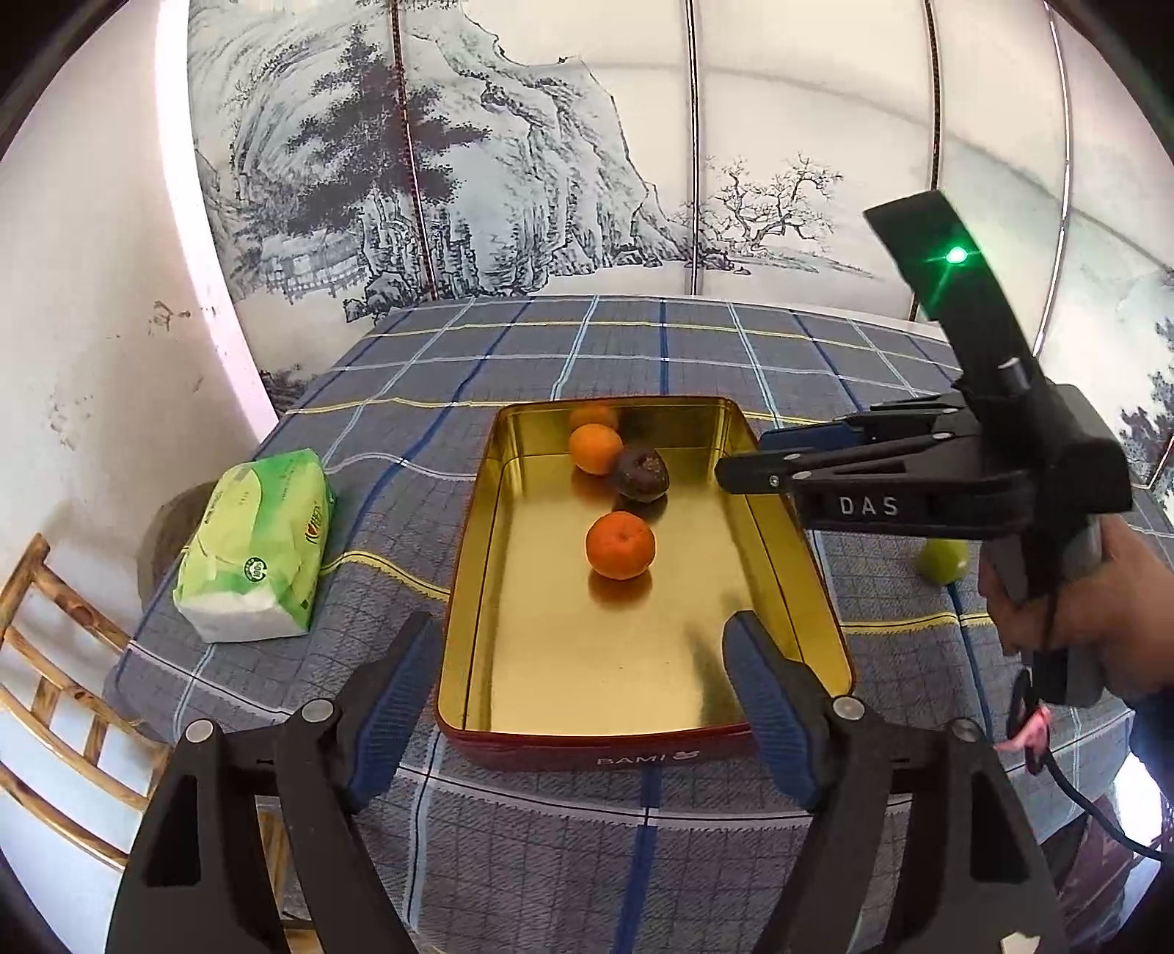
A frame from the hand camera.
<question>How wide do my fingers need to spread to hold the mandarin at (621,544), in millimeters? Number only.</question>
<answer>39</answer>
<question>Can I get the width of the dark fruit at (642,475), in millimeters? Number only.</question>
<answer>38</answer>
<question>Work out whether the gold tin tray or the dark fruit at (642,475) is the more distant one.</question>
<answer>dark fruit</answer>
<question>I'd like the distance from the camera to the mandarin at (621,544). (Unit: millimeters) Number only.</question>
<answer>245</answer>
